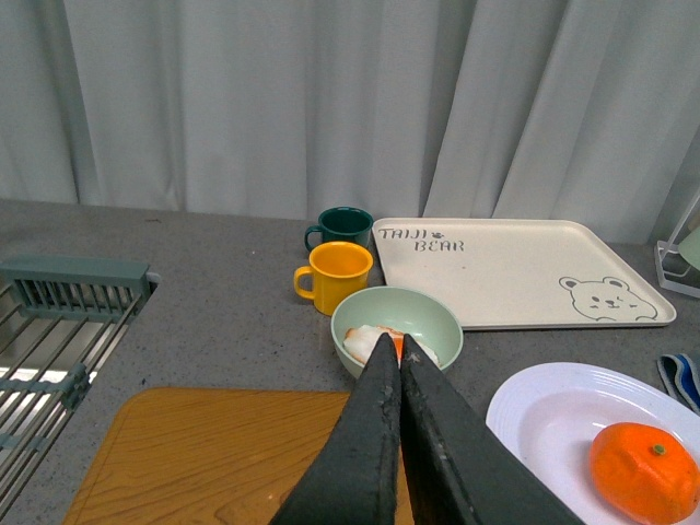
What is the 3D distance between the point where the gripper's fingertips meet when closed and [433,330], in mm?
392

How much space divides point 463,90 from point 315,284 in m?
0.351

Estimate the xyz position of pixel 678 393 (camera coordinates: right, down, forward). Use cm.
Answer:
(35.1, 13.2, 46.0)

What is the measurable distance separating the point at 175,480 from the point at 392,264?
39.9 cm

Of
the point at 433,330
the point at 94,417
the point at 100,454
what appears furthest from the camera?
the point at 433,330

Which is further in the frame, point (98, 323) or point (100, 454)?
point (98, 323)

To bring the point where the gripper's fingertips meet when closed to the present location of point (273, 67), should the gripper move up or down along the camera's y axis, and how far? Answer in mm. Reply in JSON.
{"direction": "up", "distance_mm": 303}

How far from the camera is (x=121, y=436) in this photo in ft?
1.223

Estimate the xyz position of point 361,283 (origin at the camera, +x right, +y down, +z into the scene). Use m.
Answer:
(0.014, 0.017, 0.517)

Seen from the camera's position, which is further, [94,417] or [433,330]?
[433,330]

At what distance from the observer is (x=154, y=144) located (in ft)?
2.274

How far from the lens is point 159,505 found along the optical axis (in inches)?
12.83

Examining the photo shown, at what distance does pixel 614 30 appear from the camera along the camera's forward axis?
1.905 feet

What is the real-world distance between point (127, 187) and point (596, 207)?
78.3 centimetres

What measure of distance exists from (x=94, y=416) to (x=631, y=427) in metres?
0.469

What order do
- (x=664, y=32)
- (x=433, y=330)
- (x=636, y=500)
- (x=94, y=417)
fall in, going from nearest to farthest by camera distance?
(x=636, y=500)
(x=94, y=417)
(x=433, y=330)
(x=664, y=32)

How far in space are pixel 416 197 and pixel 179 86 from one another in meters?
0.399

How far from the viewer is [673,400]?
16.36 inches

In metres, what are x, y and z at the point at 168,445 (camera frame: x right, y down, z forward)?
(-0.153, 0.150, 0.369)

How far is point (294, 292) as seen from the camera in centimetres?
57.5

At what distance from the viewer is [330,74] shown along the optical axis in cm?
62.5

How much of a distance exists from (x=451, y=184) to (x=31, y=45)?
0.649 meters

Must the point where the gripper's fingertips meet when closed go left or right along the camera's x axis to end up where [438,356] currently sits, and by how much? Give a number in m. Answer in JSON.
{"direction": "right", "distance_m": 0.084}

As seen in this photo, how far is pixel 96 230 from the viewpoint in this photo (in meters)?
0.692

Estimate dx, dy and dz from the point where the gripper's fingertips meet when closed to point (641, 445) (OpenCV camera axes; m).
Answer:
(0.215, 0.118, 0.231)

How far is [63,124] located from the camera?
69.0 centimetres

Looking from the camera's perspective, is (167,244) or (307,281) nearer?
(307,281)
